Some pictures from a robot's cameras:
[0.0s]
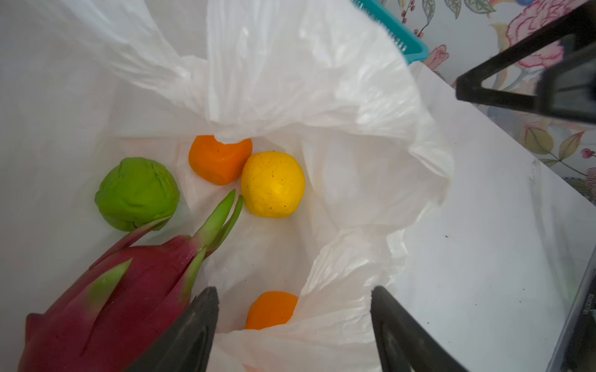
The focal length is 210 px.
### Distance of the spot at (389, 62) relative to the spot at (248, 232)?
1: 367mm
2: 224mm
2

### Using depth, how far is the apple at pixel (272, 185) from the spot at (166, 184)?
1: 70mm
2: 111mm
2

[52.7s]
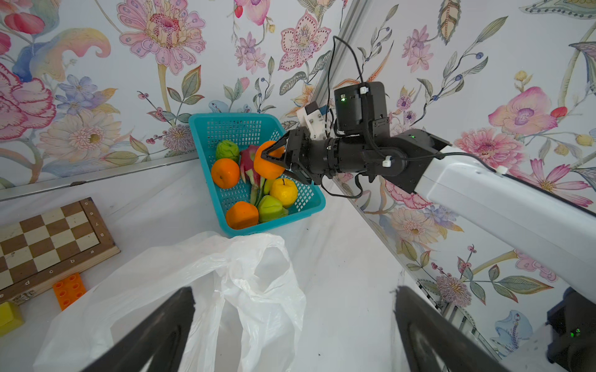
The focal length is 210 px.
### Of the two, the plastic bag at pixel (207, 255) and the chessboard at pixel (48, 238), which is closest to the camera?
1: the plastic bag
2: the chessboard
1

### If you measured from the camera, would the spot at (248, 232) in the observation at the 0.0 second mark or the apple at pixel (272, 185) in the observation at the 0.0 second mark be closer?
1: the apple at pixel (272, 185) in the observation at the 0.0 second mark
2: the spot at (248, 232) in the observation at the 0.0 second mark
1

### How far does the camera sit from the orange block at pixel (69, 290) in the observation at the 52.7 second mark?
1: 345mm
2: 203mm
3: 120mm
1

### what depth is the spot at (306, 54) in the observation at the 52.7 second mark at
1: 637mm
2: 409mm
1

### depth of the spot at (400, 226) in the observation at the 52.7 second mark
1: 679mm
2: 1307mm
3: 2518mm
1

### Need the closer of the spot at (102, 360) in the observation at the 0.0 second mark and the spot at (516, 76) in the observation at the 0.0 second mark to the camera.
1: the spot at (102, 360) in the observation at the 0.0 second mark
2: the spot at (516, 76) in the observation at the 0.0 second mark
1

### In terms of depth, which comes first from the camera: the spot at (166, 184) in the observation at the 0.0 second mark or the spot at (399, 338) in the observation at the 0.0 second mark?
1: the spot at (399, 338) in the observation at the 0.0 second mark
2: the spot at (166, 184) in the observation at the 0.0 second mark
1

